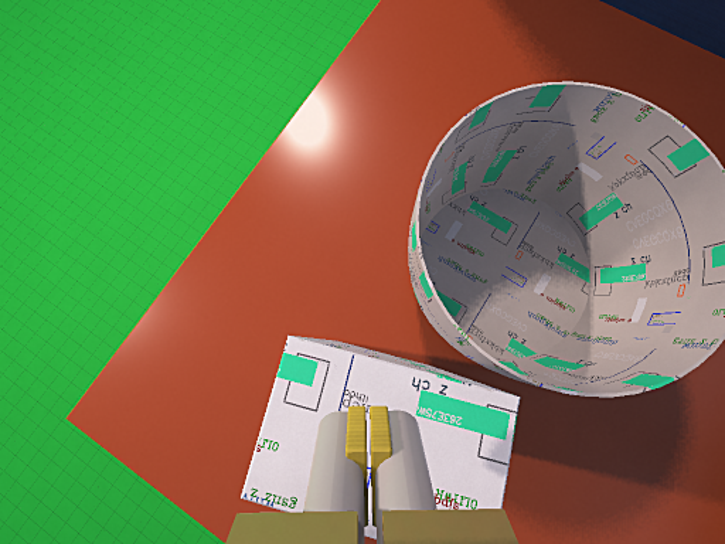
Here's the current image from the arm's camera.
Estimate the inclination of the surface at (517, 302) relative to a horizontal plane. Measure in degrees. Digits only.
0

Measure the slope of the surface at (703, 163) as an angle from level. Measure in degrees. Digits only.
90

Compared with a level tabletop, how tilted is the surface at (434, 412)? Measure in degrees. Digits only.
0

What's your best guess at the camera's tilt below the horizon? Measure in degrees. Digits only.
78

